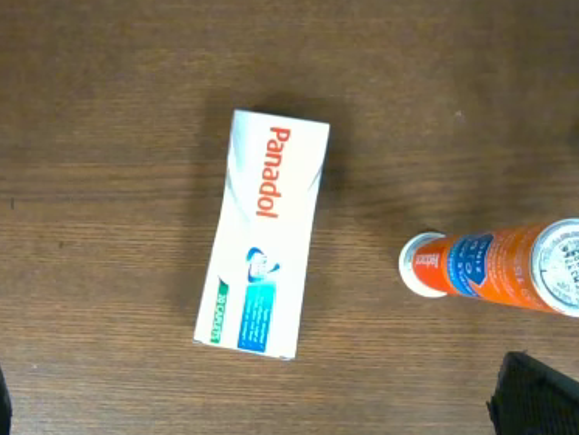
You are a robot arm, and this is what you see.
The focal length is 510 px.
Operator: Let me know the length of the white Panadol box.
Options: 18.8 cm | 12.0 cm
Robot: 12.0 cm
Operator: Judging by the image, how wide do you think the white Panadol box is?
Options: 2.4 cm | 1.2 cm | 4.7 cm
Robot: 4.7 cm
